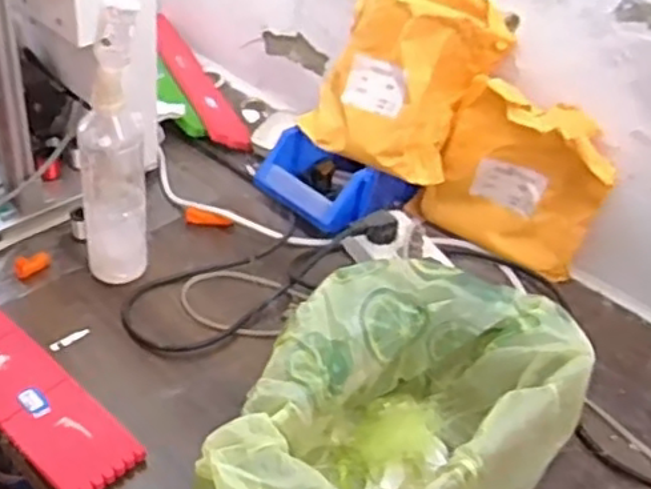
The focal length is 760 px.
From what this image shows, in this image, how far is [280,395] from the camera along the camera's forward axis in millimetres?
567

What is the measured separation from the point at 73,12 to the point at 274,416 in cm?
45.5

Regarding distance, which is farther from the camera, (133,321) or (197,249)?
(197,249)

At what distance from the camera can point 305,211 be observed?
2.800ft

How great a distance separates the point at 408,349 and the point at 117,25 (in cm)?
36.1

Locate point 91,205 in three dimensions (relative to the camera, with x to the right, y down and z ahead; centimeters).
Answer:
(-23.3, -4.0, 73.3)

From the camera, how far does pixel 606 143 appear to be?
0.801m

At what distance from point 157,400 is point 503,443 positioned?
293 millimetres

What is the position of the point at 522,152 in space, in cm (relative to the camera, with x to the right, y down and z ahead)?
(18.0, -8.2, 81.8)

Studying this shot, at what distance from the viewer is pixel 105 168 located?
73.1 cm

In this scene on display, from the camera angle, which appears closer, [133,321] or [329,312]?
[329,312]

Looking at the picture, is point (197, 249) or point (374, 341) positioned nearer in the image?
point (374, 341)

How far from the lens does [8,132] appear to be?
0.761 meters

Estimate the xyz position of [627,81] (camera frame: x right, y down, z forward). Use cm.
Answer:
(25.1, -13.4, 76.8)

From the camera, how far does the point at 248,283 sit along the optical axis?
0.790 metres

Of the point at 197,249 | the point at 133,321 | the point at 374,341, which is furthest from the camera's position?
the point at 197,249

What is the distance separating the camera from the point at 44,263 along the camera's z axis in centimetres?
78.1

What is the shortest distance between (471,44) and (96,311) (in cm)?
44.8

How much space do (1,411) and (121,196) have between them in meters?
0.246

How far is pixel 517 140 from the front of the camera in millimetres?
814

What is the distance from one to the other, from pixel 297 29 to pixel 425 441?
59.4cm

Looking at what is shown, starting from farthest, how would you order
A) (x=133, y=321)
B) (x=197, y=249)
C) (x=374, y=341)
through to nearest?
(x=197, y=249)
(x=133, y=321)
(x=374, y=341)

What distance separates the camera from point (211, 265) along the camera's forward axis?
31.49 inches
